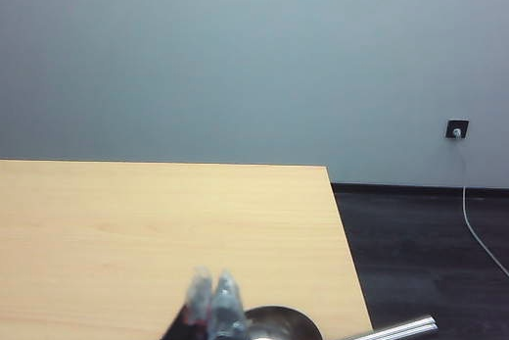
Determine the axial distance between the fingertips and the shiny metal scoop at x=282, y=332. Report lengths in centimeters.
19.8cm

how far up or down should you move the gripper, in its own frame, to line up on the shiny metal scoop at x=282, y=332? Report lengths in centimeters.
down 32.6cm

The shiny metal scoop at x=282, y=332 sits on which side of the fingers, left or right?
right

